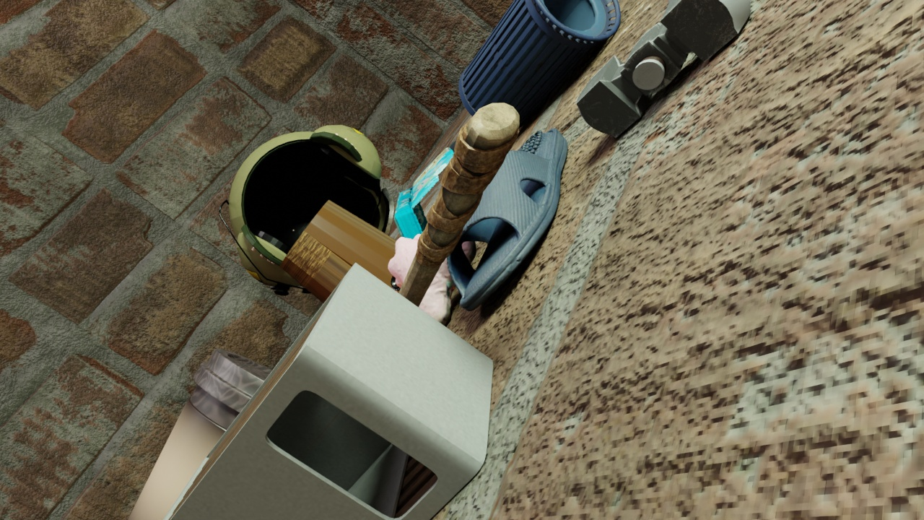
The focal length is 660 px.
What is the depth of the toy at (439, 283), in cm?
66.0
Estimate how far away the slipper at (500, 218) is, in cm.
61.1
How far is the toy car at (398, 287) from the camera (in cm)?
71.7
